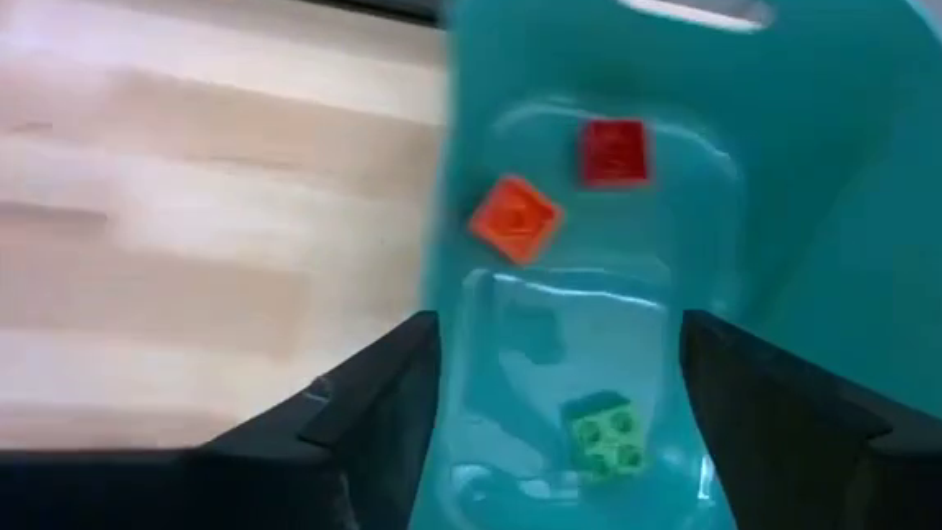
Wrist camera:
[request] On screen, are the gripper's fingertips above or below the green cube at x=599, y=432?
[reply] above
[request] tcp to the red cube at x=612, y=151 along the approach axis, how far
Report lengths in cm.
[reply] 17.6
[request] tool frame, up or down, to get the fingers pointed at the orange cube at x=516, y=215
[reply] down
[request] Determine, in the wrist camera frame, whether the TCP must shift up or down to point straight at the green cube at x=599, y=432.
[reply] down
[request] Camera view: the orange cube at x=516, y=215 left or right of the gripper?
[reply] left
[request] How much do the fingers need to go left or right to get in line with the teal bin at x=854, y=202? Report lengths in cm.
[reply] 13.2 right
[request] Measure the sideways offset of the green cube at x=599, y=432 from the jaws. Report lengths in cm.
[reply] 2.8 right
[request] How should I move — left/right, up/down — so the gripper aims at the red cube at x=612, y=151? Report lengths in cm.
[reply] 3.5 right / 0.6 up
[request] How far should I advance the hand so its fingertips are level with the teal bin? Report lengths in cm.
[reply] 12.6
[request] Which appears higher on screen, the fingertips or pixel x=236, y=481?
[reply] the fingertips
